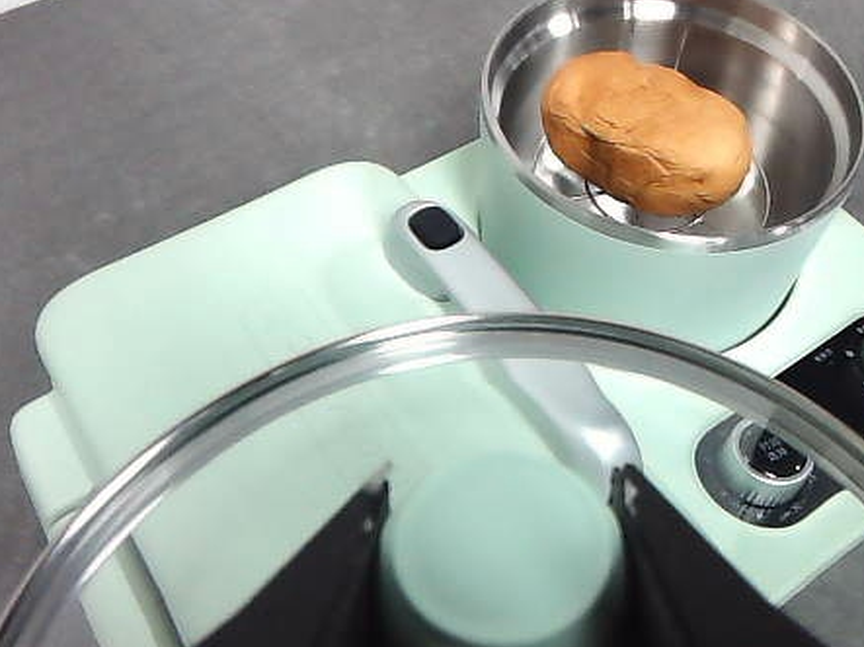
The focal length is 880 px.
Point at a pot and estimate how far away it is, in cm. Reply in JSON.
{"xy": [703, 279], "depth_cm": 33.7}
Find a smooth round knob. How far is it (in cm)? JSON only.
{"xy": [763, 468], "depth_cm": 33.5}
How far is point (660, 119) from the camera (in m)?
0.363
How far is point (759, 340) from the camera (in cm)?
39.6
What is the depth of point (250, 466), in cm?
31.7
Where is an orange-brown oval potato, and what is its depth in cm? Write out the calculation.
Location: (632, 123)
Endpoints: (550, 81), (738, 185)
Size in pixels = √((738 - 550)² + (185 - 81)²) = 215 px
Actual size ≈ 9.2 cm
Distance from the camera = focal length × actual size / size in pixels = 880 × 9.2 / 215 = 37.7 cm
